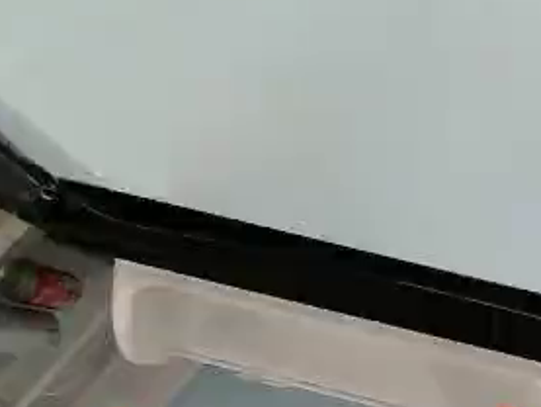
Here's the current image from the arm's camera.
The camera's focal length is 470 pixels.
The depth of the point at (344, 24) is 129.1 cm.
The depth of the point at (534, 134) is 113.7 cm.
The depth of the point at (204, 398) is 100.2 cm.
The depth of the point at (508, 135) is 114.3 cm.
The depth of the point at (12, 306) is 61.4 cm.
